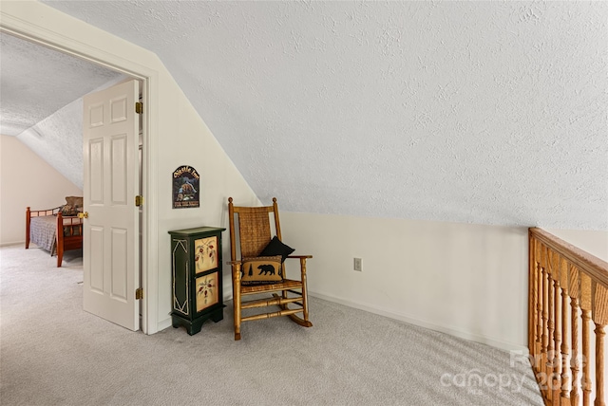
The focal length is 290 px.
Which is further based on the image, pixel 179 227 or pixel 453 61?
pixel 179 227

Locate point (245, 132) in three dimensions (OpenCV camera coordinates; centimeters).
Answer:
(-51, -62, 256)

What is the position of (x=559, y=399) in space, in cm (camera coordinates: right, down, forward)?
(124, 96, 142)

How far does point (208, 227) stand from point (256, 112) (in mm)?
1128

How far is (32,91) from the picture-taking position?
3332 mm

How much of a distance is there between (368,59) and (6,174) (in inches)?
297

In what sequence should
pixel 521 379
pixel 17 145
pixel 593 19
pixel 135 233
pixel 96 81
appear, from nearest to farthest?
pixel 593 19
pixel 521 379
pixel 135 233
pixel 96 81
pixel 17 145

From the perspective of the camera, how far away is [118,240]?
8.00 feet

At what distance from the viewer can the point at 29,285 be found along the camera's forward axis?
348cm

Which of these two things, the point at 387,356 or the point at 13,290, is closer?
the point at 387,356

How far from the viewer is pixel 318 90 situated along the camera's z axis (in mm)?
1883

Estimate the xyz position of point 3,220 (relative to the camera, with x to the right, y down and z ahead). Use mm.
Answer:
(-5958, 348, 5816)

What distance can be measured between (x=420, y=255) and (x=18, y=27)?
3.02 m

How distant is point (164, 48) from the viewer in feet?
7.08

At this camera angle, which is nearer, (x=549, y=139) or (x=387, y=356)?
(x=549, y=139)

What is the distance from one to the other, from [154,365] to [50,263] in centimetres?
392

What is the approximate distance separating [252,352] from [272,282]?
1.88 feet

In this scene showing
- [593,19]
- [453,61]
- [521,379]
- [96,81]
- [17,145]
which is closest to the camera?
[593,19]

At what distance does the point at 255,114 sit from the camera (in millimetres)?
2324

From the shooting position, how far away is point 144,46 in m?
2.17

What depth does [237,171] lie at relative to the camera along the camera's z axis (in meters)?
3.10

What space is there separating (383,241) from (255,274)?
117cm

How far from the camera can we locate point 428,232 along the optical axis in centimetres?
241
